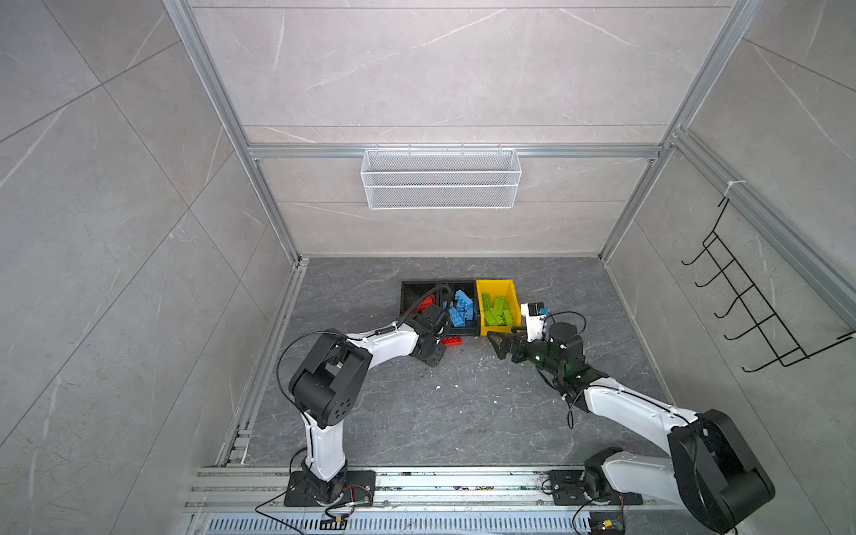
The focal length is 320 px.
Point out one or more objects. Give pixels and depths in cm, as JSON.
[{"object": "green lego brick", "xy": [494, 316], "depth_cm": 103.4}, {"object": "green lego brick", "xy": [508, 317], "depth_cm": 101.9}, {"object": "green long lego brick", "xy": [500, 302], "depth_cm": 105.5}, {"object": "white wire mesh basket", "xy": [391, 183], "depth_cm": 90.3}, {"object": "aluminium base rail", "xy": [221, 501], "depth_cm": 73.5}, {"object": "yellow plastic bin", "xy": [506, 289], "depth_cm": 107.3}]
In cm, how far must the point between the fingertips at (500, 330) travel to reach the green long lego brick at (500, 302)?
20.9
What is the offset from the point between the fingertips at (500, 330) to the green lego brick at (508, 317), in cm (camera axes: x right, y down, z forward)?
6.0, -1.8, 16.0
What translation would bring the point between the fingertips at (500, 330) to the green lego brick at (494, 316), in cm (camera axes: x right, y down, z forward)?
1.6, -1.8, 17.5
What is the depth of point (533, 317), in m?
0.764
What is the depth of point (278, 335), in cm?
103.7
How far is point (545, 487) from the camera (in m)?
0.754
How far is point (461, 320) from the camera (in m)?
1.003
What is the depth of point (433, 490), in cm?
76.0
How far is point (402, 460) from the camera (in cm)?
79.2
